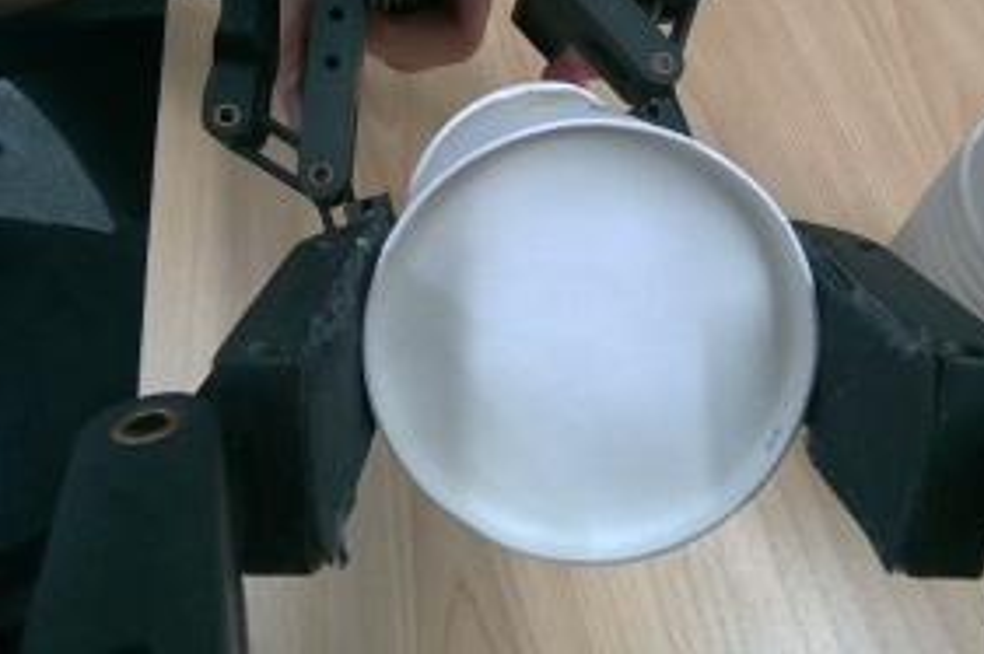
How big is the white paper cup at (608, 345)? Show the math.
Actual size ≈ 5.2 cm
Endpoints: (378, 264), (800, 414)
Size in the image = √((800 − 378)² + (414 − 264)²) = 448 px
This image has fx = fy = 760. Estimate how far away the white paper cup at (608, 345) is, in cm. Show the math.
Depth = focal length × actual size ÷ size in the image = 760 × 5.2 ÷ 448 = 8.8 cm
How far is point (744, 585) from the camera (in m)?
0.219
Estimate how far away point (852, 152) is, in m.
0.299
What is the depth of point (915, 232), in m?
0.196
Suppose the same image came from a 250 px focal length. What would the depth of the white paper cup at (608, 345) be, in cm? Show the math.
Depth = focal length × actual size ÷ size in the image = 250 × 5.2 ÷ 448 = 2.9 cm
